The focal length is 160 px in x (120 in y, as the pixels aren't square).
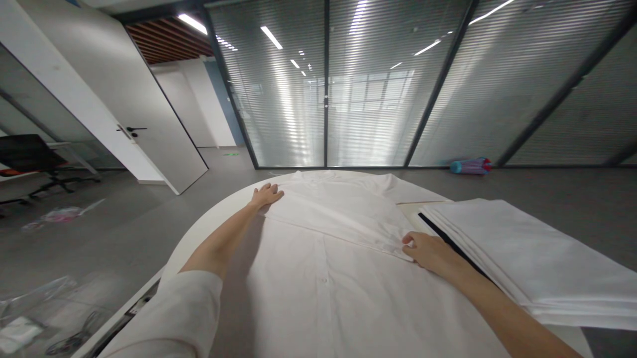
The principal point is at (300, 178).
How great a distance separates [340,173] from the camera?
27.62 inches

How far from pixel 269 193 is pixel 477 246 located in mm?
509

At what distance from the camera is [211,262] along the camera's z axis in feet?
0.91

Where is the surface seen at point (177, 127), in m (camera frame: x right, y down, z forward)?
(-1.620, -0.900, 2.077)

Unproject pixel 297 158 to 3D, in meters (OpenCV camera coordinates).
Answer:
(-0.087, -0.905, 5.117)

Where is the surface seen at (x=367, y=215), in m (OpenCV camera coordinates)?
(0.191, 0.139, 0.449)

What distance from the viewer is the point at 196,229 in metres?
0.47

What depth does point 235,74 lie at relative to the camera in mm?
2102

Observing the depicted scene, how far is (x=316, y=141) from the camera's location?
4774mm

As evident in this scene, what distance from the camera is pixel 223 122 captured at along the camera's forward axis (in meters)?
3.58

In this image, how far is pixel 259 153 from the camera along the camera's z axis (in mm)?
3777

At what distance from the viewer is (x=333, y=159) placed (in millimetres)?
4040

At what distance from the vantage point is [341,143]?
4.28 meters

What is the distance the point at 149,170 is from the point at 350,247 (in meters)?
2.26
